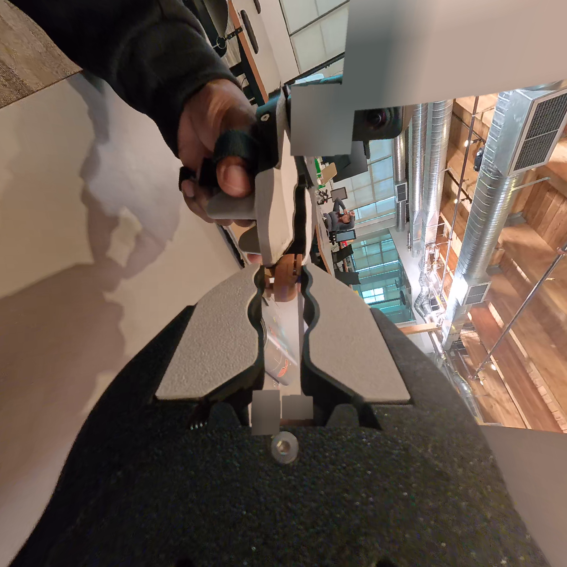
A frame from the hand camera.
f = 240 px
The spot at (x=78, y=428) is at a depth of 0.149 m.
Of the spot at (x=24, y=66) and the spot at (x=218, y=216), the camera is closer to the spot at (x=218, y=216).
The direct distance between the spot at (x=240, y=103) and the spot at (x=185, y=387) works out to 0.198 m.
The distance of the spot at (x=24, y=66) from the spot at (x=218, y=216) is about 1.435 m.
The distance separating the spot at (x=514, y=219) and the spot at (x=78, y=428) is roughly 5.029 m.
Measured from the camera, the spot at (x=514, y=219) is 3.537 m away.
